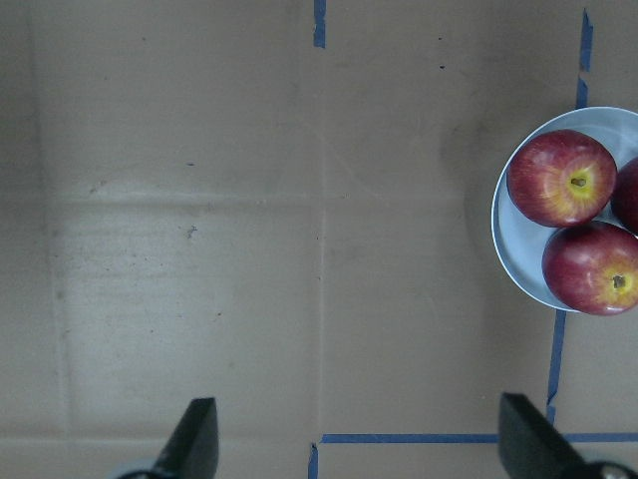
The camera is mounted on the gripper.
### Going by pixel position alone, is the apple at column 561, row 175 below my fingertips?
No.

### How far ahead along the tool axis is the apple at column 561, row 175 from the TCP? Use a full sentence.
Measured along the approach axis, the fingertips are short of the apple at column 561, row 175 by 20.0 centimeters.

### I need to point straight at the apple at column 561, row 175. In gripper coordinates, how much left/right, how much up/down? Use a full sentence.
The alignment correction needed for the apple at column 561, row 175 in gripper coordinates is 17.1 centimeters to the right and 9.0 centimeters up.

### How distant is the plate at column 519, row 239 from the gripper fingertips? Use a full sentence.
The plate at column 519, row 239 lies roughly 31.5 centimeters from the fingertips.

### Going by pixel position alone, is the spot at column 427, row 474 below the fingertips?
Yes.

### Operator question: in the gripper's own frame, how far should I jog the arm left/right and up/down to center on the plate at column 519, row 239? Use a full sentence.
The alignment correction needed for the plate at column 519, row 239 in the gripper frame is 16.8 centimeters to the right and 3.4 centimeters up.

